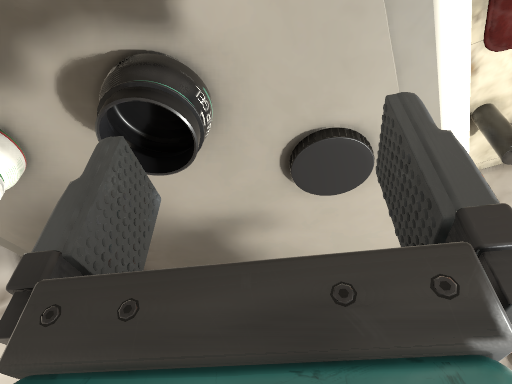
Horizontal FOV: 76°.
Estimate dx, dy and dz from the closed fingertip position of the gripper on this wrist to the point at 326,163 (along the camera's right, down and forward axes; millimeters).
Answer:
(62, -10, 155)

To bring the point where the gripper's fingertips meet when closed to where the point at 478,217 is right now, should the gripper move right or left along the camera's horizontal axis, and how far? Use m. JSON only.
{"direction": "right", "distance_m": 0.049}

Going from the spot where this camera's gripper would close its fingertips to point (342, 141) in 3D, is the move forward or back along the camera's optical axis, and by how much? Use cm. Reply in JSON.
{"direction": "forward", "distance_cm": 13.6}

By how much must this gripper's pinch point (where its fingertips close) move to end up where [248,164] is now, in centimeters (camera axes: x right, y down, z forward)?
(-0.7, -1.1, 17.4)

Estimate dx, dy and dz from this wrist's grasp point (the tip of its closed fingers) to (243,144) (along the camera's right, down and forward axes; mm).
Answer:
(-11, -27, 156)

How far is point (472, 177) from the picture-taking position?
0.08 metres

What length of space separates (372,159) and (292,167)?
6.9 centimetres

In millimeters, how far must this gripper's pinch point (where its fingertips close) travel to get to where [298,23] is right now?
126

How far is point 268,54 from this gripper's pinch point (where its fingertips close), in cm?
12.4

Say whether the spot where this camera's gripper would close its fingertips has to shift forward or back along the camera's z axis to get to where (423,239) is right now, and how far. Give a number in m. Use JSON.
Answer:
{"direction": "back", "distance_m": 0.042}

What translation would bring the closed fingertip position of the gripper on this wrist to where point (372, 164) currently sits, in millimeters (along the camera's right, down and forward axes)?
(102, -9, 155)

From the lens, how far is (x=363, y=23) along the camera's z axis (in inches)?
8.27

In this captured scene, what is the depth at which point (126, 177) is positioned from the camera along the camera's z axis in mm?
122

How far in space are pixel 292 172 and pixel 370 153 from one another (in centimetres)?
6.8

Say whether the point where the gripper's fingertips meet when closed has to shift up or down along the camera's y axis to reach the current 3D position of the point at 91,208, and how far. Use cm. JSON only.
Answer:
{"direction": "down", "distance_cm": 2.0}

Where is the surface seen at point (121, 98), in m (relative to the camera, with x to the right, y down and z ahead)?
(-0.081, -0.057, 0.198)

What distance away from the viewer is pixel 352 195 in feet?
1.11

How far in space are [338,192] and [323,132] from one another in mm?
71

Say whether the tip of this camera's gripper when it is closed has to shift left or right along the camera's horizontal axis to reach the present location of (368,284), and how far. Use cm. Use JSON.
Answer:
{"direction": "right", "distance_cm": 2.1}

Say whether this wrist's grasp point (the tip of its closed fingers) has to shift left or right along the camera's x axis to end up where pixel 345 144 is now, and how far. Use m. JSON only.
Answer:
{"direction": "right", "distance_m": 0.074}
